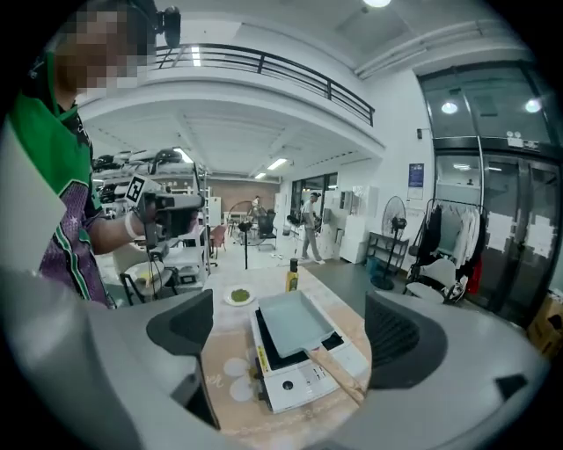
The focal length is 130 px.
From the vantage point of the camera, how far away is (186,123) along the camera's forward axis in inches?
70.68

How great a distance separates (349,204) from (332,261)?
1.47m

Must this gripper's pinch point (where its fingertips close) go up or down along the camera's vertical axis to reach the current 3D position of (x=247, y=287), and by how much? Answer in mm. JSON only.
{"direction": "down", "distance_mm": 256}

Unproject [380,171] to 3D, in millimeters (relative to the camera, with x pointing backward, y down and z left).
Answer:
(-2602, -1351, -2234)

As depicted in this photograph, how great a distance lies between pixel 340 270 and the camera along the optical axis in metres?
2.59

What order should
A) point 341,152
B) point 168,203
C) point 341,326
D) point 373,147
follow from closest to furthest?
point 168,203, point 341,326, point 373,147, point 341,152

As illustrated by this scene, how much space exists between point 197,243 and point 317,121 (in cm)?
244.8

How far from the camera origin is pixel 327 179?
16.205 feet

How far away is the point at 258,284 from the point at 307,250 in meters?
3.53

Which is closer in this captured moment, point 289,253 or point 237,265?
point 237,265

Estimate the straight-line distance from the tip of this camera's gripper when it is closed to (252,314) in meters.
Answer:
0.42

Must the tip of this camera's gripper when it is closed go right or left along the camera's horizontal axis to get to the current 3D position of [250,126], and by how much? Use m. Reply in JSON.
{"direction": "left", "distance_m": 0.706}

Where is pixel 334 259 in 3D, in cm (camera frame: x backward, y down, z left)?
(-336.6, 80.9, -130.9)

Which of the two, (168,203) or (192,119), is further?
(192,119)

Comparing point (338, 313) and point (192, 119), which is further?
point (192, 119)

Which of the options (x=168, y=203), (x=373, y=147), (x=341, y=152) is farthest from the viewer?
(x=341, y=152)

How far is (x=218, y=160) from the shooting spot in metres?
4.41

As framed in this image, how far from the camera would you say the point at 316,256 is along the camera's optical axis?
10.997 ft

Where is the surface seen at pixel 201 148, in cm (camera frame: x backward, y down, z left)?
(-314.9, -235.8, 241.6)

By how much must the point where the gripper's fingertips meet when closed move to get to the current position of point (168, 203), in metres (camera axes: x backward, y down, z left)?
(-0.136, -0.111, 0.257)

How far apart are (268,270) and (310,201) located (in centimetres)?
271.9

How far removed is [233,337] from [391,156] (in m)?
3.76

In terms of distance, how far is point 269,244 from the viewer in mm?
4694

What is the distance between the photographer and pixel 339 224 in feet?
10.94

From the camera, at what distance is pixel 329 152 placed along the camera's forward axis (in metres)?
3.42

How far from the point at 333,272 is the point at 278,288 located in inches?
84.48

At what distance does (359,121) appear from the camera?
1901mm
